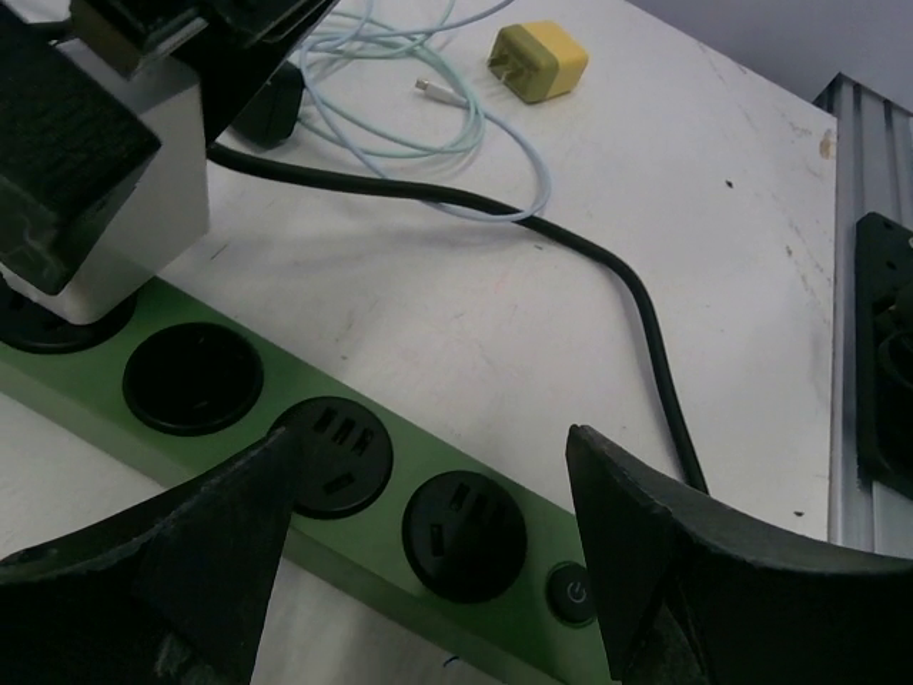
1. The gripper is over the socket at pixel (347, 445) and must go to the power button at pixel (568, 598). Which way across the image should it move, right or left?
right
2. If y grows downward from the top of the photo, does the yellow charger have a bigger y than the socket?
no
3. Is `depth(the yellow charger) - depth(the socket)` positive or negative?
positive
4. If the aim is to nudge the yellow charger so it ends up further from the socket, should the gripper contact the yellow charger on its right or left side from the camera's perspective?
left
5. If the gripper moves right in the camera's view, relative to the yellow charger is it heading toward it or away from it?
toward it
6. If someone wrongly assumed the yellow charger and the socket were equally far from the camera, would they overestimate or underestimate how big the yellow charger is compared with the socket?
underestimate
